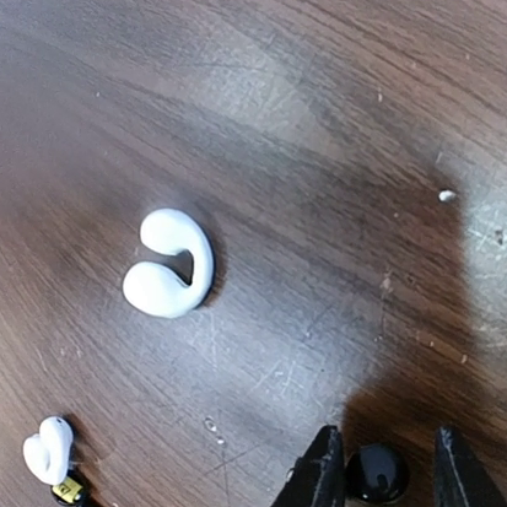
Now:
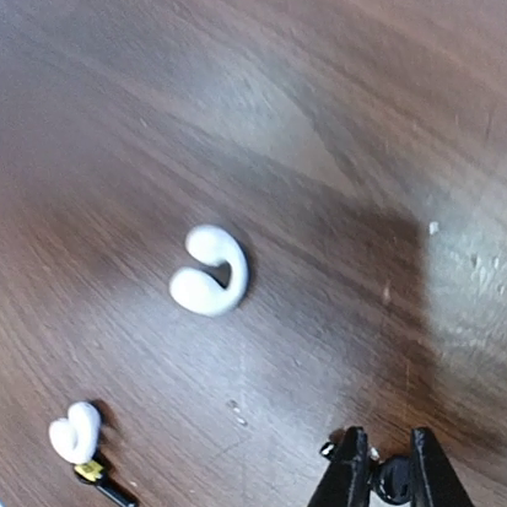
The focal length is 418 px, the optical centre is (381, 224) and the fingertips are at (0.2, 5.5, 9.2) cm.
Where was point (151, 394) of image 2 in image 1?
[121, 409]
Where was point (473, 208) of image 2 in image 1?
[496, 168]
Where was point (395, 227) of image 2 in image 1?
[396, 198]
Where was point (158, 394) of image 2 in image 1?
[129, 409]
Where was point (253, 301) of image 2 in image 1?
[223, 298]
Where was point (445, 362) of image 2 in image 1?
[465, 370]
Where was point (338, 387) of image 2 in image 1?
[330, 402]
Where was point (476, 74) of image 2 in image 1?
[490, 1]
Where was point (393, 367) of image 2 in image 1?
[399, 377]
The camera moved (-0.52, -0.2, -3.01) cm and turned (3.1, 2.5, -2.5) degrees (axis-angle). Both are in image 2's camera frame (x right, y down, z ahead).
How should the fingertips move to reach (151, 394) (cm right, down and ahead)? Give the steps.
Same point in image 1: (121, 409)
Lens distortion: too large to triangulate
Depth ≈ 13.1 cm
Right of the camera ≈ -8.6 cm
Down from the camera ≈ 6.4 cm
From the fingertips = (right, down, depth) - fingertips = (-8.6, 6.4, 13.1) - (0.2, 5.5, 9.2) = (-8.8, 0.9, 3.9) cm
Would the fingertips close on that exact spot? no
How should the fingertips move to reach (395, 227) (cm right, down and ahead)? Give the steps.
Same point in image 1: (396, 198)
Lens distortion: small
Corrected for the turn = (396, 198) rotated by (-3.1, -2.5, 2.5) degrees = (378, 221)
Parallax in x = 378 - 395 = -17 px
Pixels from centre = 378 - 381 = -3 px
Depth = (focal length * move right - pixels from centre * move ahead) / parallax = (418 * (-0.52) - (-3) * (-3.01)) / (-17) = (-217.36 - 9.03) / (-17) = -226.39 / (-17) = 13.3 cm
Right of the camera = (x - centre x) * depth / focal length = (395 - 381) * 13.3 / 418 = 0.4 cm
Down from the camera = (y - centre y) * depth / focal length = (227 - 224) * 13.3 / 418 = 0.1 cm
From the fingertips = (right, down, depth) - fingertips = (0.4, 0.1, 13.3) - (0.2, 5.5, 9.2) = (0.2, -5.4, 4.1) cm
Would the fingertips close on that exact spot? no
